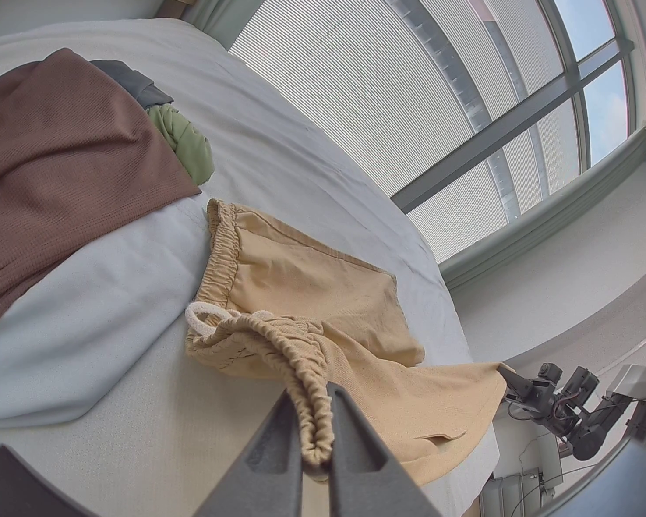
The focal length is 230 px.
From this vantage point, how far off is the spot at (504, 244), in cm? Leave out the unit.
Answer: 156.9
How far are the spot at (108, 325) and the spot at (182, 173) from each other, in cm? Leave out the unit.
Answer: 17.0
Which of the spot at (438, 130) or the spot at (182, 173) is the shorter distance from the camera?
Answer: spot at (182, 173)
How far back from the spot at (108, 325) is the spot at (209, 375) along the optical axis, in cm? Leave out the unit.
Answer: 5.4
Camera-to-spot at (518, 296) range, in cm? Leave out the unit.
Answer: 157.0
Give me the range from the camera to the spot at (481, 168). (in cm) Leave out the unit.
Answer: 126.2
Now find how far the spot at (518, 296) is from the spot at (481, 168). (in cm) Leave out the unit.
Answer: 113.7
